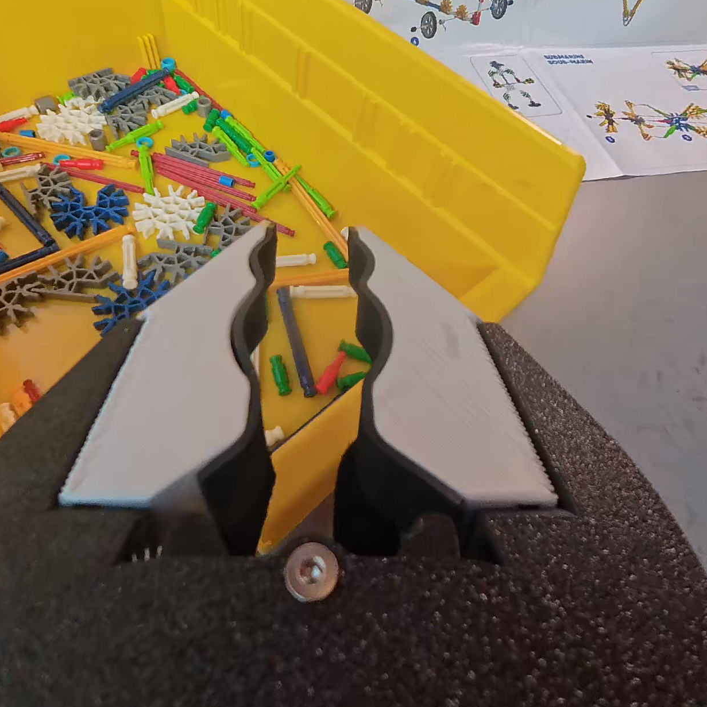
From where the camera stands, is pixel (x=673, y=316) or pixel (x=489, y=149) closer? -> pixel (x=489, y=149)
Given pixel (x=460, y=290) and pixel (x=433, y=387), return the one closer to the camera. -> pixel (x=433, y=387)
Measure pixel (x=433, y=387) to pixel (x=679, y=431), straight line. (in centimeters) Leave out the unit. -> 20.0
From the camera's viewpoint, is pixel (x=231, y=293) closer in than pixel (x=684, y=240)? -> yep
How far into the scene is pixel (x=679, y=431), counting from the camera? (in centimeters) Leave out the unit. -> 23.1
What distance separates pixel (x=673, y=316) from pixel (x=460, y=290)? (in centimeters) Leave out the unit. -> 12.6
